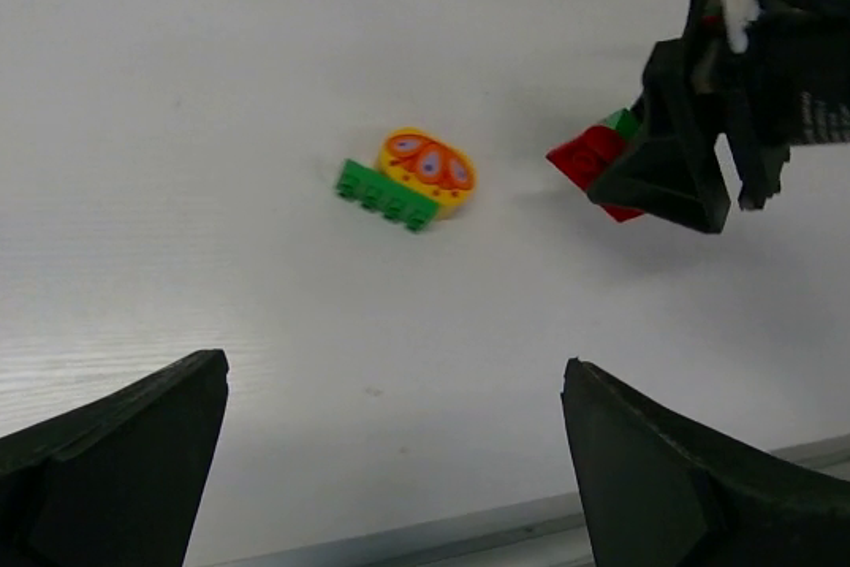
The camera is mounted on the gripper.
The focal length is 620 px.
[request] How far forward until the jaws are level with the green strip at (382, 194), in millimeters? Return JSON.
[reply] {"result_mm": 209}
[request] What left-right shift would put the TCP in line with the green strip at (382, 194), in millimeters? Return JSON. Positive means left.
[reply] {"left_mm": 17}
